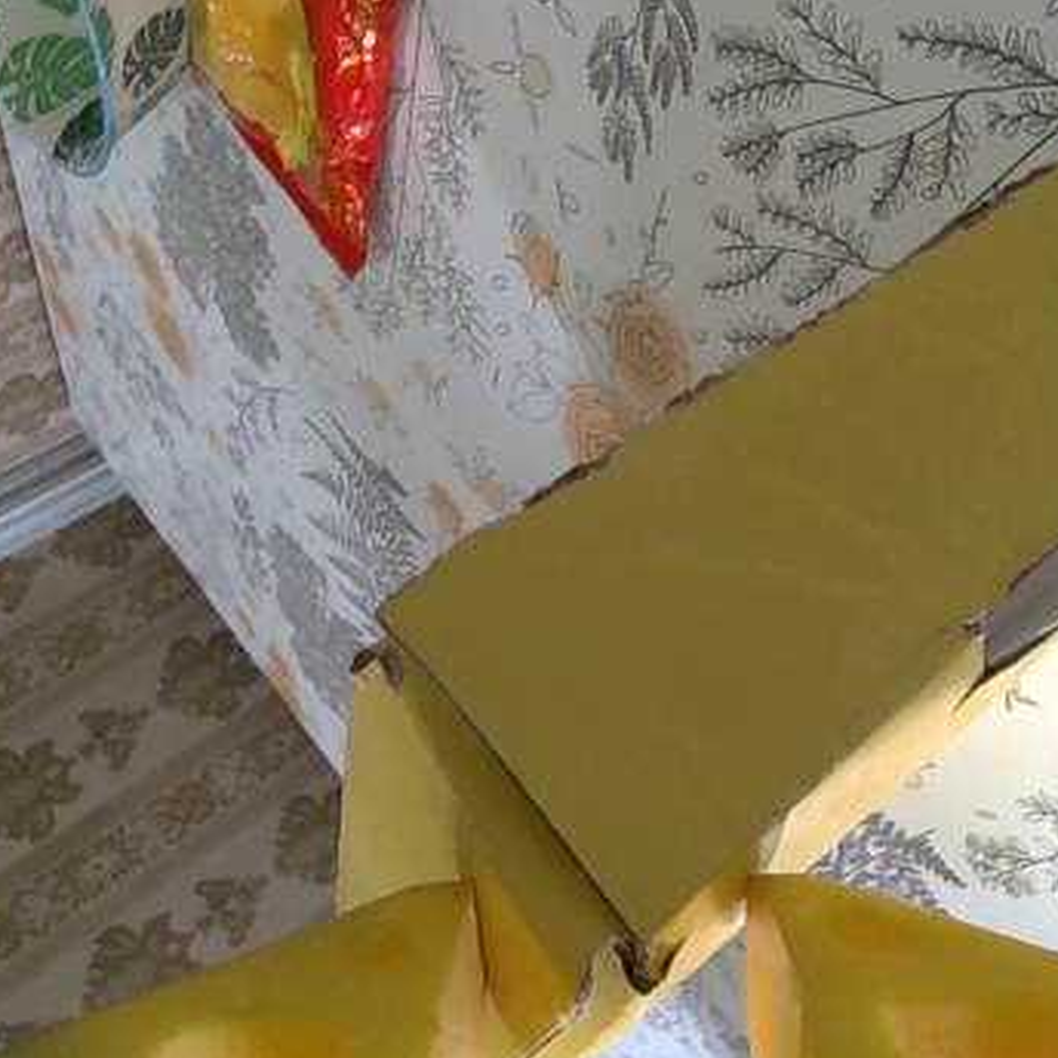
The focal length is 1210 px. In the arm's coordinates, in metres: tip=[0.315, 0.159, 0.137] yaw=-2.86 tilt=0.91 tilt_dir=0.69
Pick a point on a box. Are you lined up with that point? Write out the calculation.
Box: pixel (656, 681)
Going straight down, the gripper lands at: (792, 793)
Offset right in the picture ≈ -0.007 m
Offset up in the picture ≈ 0.019 m
Picture right, in the arm's axes = (cos(yaw), sin(yaw)) = (cos(-2.86), sin(-2.86)) = (-0.961, -0.278)
Picture up, in the arm's axes = (-sin(yaw), cos(yaw)) = (0.278, -0.961)
Move = offset right × picture right + offset up × picture up = -0.007 × (-0.961, -0.278) + 0.019 × (0.278, -0.961) = (0.012, -0.016) m
Goal = tip + move = (0.315, 0.159) + (0.012, -0.016) = (0.327, 0.143) m
Distance to move = √(0.012² + (-0.016)²) = 0.02000 m
Lined up (within 0.02 m)? 0.02000 ≥ 0.02, so no
